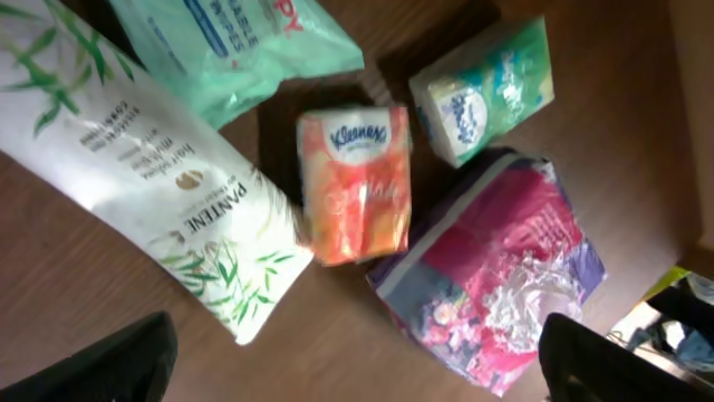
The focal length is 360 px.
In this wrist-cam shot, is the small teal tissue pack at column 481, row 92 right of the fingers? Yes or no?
Yes
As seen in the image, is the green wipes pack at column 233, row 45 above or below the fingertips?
Above
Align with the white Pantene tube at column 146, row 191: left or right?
left
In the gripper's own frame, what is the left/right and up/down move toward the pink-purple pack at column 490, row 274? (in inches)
right by 2.9; down by 1.9
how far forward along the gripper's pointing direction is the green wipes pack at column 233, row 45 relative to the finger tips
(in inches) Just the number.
2.8
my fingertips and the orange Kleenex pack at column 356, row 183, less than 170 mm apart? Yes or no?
Yes
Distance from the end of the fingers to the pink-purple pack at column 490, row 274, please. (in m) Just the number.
0.126
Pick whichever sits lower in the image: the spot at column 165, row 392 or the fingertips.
The spot at column 165, row 392
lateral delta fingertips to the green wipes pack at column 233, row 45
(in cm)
left by 4.5
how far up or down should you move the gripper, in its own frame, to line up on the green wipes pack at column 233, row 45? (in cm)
up by 6.8
